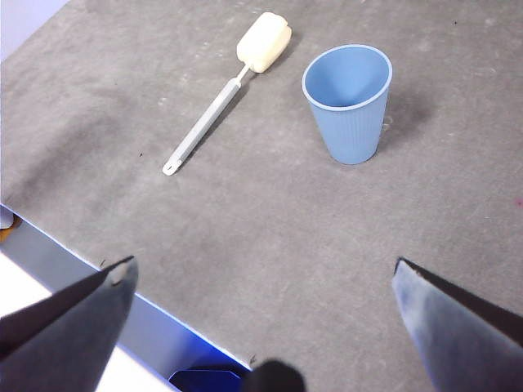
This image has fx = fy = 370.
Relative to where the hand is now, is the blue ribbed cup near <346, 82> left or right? right
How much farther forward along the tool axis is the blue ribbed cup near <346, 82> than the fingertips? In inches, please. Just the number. 11.4
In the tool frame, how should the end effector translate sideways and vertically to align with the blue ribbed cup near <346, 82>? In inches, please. 3.3 right, 1.7 up
